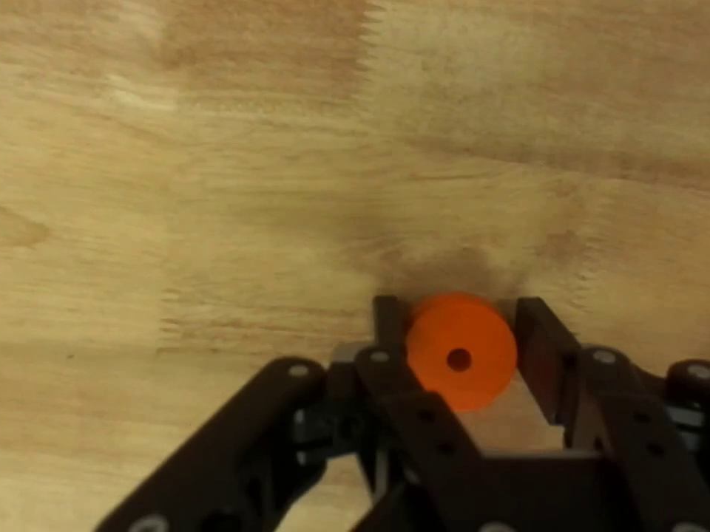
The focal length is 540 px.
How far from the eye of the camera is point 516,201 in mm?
167

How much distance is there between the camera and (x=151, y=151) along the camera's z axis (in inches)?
6.15

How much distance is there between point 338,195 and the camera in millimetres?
163

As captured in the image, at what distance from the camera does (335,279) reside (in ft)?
0.56

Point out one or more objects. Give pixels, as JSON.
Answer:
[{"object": "orange ring", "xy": [464, 355]}]

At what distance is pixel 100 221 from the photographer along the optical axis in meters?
0.16

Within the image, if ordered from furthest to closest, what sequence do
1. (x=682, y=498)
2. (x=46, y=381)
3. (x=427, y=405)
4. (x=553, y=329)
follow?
(x=46, y=381)
(x=553, y=329)
(x=427, y=405)
(x=682, y=498)

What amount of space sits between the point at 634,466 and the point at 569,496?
1.1 cm

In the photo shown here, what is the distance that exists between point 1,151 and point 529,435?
18.8 cm

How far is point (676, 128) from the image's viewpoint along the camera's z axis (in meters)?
0.17

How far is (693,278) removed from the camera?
178mm

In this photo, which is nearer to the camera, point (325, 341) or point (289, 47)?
point (289, 47)

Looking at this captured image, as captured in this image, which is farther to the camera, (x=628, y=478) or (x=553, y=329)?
(x=553, y=329)

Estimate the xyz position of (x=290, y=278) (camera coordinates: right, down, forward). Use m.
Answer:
(-0.020, 0.004, 0.168)

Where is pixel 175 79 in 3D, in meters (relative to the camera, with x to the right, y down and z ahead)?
(-0.050, -0.052, 0.152)

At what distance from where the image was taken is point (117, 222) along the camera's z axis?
0.16 metres

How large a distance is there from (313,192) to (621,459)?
0.354 ft
